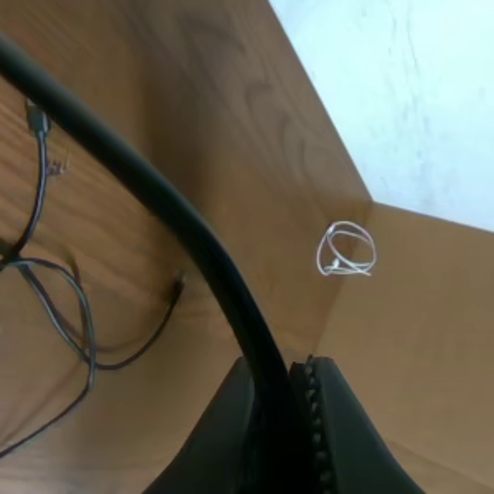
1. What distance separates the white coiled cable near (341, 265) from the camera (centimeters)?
approximately 102.4 cm
